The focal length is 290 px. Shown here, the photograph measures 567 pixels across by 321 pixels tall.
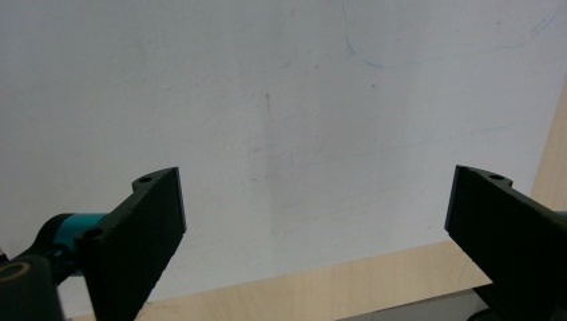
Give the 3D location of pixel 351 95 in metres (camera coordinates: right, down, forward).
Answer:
(0.054, -0.052, 0.232)

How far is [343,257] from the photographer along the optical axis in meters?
0.301

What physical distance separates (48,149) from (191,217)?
0.117 metres

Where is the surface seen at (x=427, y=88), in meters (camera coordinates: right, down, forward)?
(0.120, -0.059, 0.241)

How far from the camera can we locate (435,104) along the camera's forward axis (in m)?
0.248

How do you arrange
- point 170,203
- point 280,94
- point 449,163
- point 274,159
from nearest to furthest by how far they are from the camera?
1. point 170,203
2. point 280,94
3. point 274,159
4. point 449,163

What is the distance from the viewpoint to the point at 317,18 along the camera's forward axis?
0.674 ft

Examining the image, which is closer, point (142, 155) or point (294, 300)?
point (142, 155)

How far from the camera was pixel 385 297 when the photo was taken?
35.2 cm

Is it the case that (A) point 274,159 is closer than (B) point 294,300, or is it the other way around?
(A) point 274,159

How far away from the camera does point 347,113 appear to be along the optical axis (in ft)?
0.780

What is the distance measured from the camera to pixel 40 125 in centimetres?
20.5

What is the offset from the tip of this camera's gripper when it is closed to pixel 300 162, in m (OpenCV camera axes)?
(0.006, -0.005, 0.137)

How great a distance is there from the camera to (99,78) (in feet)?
0.652

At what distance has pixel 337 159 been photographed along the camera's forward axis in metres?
0.254

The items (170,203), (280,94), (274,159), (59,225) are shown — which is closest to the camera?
(59,225)

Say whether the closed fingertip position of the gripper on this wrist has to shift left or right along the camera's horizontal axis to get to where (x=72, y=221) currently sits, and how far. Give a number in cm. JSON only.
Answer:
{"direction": "left", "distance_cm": 6.1}

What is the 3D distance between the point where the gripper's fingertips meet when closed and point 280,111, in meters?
0.125

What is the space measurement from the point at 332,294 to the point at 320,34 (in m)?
0.277

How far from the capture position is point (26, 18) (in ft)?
0.588

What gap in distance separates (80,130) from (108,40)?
69 mm

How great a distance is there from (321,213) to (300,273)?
0.083m

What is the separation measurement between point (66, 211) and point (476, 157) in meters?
0.366

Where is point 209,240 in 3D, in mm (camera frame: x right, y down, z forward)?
(-67, 73, 266)

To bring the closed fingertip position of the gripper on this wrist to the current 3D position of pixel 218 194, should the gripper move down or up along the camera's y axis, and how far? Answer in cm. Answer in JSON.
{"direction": "down", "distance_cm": 2.3}

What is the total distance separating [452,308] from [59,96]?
509 mm

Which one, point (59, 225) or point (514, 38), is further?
point (514, 38)
